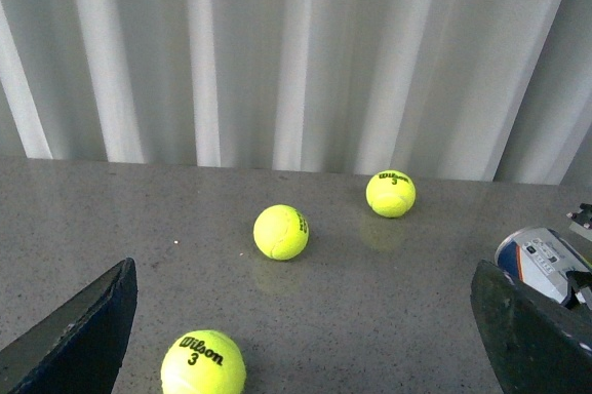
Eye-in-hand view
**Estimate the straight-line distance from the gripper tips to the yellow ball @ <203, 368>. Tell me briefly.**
Around 24.7 centimeters, I'd say.

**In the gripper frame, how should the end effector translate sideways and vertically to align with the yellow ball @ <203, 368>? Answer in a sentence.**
The in-plane displacement from the gripper axis to the yellow ball @ <203, 368> amounts to 5.4 centimeters left and 20.5 centimeters down.

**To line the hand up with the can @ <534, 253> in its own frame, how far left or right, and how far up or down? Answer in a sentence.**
The sideways and vertical offset from the gripper's axis to the can @ <534, 253> is 24.9 centimeters right and 17.6 centimeters down.

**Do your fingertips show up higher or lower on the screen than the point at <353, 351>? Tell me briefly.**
The fingertips are higher in the photo.

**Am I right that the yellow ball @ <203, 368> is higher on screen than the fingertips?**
No.

